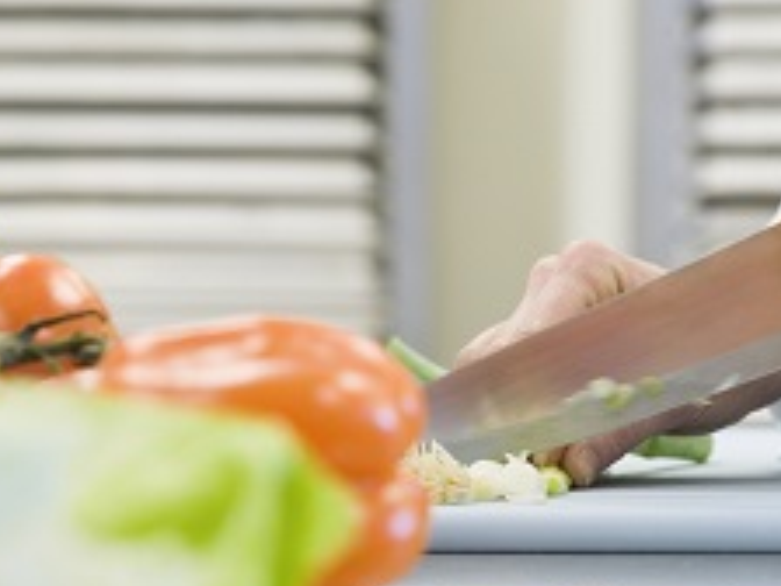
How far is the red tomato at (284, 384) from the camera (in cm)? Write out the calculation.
Edge pixels: (117, 342), (408, 452)
True size ≈ 8.5 cm
Apparent size = √((408 - 117)² + (452 - 342)²) = 311 px
Focal length ≈ 2570 px
Depth = focal length · true size / apparent size = 2570 · 8.5 / 311 = 70.2 cm
